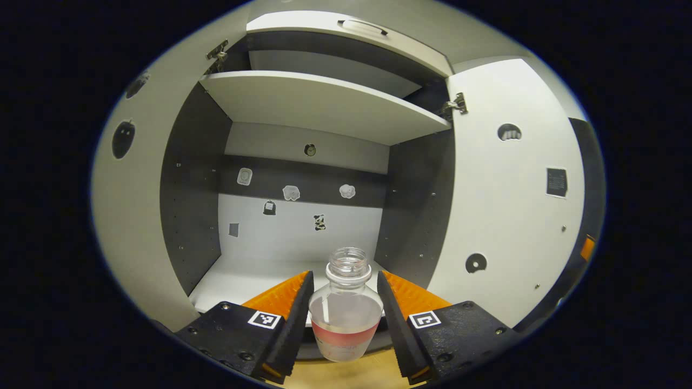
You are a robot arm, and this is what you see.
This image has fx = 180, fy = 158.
What depth would a depth sensor at the camera report for the open cabinet near <303, 108>? Give it in mm. Use a full sentence.
Along the camera's viewing axis, the open cabinet near <303, 108> is 317 mm out.
how far away is the spot at pixel <438, 90> from the camera in this shot
Give it in mm. Use a full sentence.
The distance from the camera to the spot at pixel <438, 90> is 302 mm.
what depth is the spot at pixel <409, 71> at
Give it in mm. Use a full sentence.
The spot at pixel <409, 71> is at a depth of 290 mm.
